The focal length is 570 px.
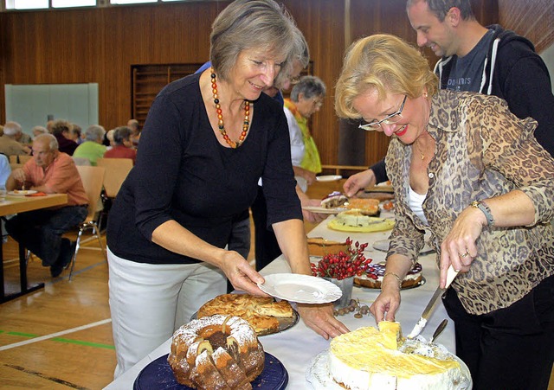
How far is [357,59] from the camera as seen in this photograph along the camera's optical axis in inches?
53.7

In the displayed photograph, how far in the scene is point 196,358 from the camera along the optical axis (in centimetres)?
98

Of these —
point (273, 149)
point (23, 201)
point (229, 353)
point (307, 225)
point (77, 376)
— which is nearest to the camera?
point (229, 353)

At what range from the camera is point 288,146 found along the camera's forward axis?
1779 millimetres

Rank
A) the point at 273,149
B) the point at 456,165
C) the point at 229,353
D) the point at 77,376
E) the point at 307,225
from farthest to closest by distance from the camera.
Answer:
the point at 307,225 > the point at 77,376 > the point at 273,149 > the point at 456,165 > the point at 229,353

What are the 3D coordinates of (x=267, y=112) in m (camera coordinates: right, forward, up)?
(-0.03, 1.72, 0.25)

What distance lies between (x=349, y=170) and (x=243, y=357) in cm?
958

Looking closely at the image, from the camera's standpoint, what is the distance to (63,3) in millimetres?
12164

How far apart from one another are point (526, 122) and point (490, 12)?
30.7ft

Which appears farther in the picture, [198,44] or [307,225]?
[198,44]

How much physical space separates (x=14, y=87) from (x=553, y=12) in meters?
11.9

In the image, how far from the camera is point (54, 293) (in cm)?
435

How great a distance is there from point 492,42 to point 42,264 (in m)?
4.06

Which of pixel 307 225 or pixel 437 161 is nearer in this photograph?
pixel 437 161

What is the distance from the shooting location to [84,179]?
5.23 metres

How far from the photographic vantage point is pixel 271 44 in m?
1.44

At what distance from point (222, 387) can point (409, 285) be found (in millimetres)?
957

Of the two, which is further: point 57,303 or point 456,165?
point 57,303

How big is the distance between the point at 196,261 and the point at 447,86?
1184 millimetres

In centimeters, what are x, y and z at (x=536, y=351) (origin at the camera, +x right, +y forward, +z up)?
(65, 141, -39)

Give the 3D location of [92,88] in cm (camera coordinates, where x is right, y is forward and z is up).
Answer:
(-396, 1212, 228)

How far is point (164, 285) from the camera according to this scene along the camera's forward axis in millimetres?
1654

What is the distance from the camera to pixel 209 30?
11.3 meters
